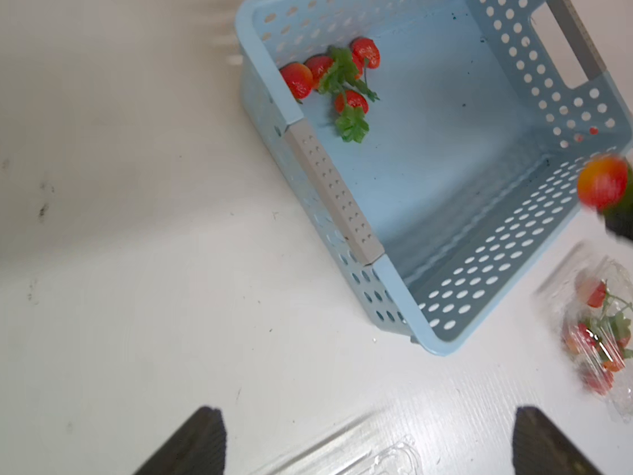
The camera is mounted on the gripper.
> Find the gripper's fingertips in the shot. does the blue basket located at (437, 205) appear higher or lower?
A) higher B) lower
A) higher
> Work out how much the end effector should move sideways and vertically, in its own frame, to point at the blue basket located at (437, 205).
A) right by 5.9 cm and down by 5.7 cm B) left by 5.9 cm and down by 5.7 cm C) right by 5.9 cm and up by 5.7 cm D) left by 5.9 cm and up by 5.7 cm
A) right by 5.9 cm and down by 5.7 cm
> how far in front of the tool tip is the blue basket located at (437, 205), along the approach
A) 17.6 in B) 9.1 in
B) 9.1 in
